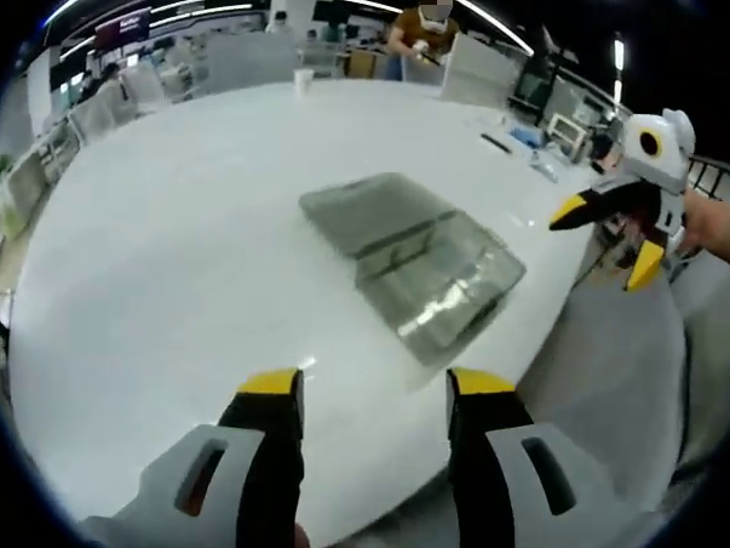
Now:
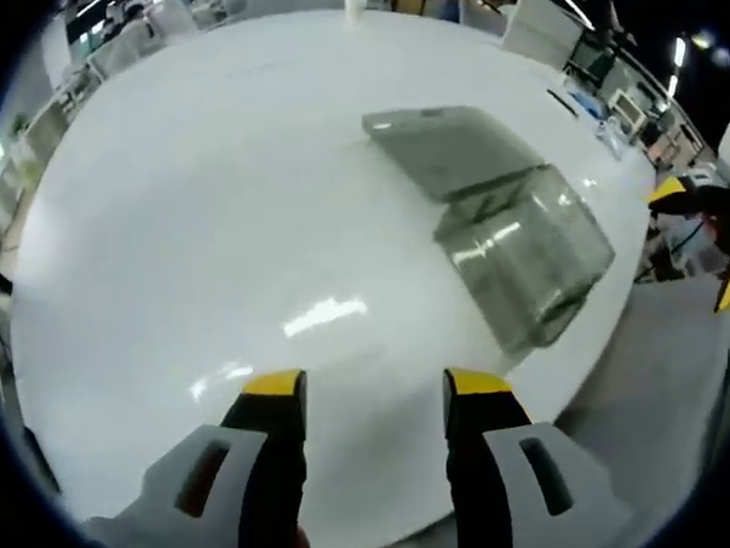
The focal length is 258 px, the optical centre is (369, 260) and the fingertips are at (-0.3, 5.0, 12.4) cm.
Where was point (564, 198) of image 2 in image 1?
[475, 235]
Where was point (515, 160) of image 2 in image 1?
[424, 213]
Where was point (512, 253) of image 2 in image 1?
[425, 290]
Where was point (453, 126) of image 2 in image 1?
[371, 194]
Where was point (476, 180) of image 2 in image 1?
[380, 236]
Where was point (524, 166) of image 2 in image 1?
[425, 219]
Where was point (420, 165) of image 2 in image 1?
[339, 232]
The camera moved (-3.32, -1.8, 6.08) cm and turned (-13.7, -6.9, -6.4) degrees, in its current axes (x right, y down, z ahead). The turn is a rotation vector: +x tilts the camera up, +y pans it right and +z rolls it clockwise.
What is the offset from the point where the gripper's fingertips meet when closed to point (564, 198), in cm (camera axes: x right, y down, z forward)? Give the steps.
Match in image 1: (475, 235)
Lens distortion: too large to triangulate
Estimated depth ~ 20.4 cm
Right of the camera ~ 20.1 cm
Down from the camera ~ -6.4 cm
Offset = (right, down, depth) - fingertips = (20.1, -6.4, 20.4) - (-0.3, 5.0, 12.4) = (20.4, -11.4, 8.0) cm
Would closing now pinch that exact spot? no
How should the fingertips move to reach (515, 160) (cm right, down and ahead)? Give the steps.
Match in image 1: (424, 213)
Lens distortion: too large to triangulate
Estimated depth ~ 21.9 cm
Right of the camera ~ 14.8 cm
Down from the camera ~ -10.2 cm
Offset = (right, down, depth) - fingertips = (14.8, -10.2, 21.9) - (-0.3, 5.0, 12.4) = (15.1, -15.2, 9.5) cm
Would closing now pinch that exact spot? no
